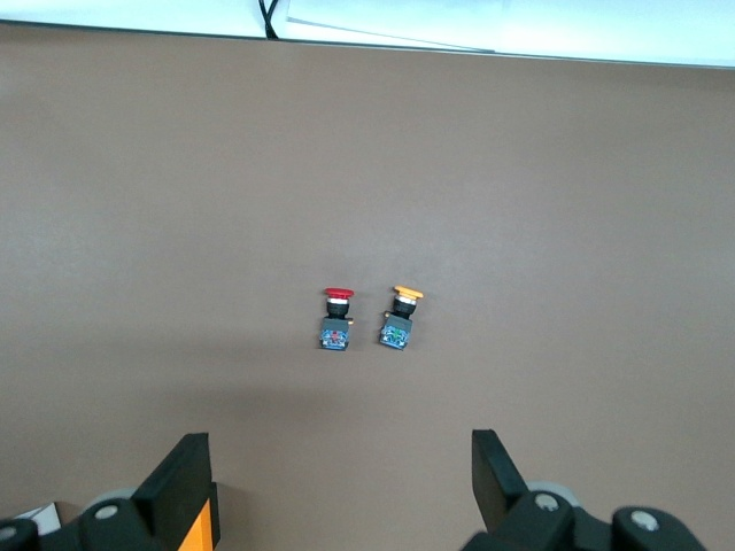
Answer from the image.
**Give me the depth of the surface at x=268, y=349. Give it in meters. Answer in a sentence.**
In this image, the depth of the surface at x=268, y=349 is roughly 0.587m.

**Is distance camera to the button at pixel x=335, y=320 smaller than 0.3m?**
No

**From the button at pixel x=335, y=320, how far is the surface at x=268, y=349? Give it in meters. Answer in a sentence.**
As the crow flies, the button at pixel x=335, y=320 to the surface at x=268, y=349 is 0.103m.

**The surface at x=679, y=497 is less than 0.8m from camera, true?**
Yes

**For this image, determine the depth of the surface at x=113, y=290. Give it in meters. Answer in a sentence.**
The surface at x=113, y=290 sits 0.586m from the camera.

